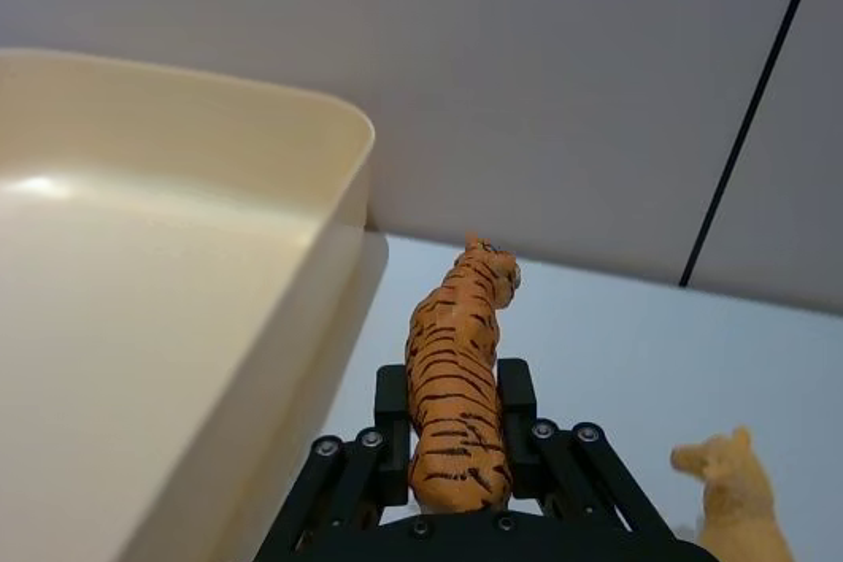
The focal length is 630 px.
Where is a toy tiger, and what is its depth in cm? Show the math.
Pixel: (456, 346)
Opposite edges: (407, 373), (496, 376)
Span in the image = sqrt((496 - 407)^2 + (376 - 373)^2) = 89 px
True span: about 2.3 cm
Distance from the camera = focal length * true span / span in the image = 630 * 2.3 / 89 = 16.3 cm
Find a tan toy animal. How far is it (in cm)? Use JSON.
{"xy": [742, 519], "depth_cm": 18.2}
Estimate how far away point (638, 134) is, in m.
0.321
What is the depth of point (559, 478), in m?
0.136
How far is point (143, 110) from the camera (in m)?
0.353
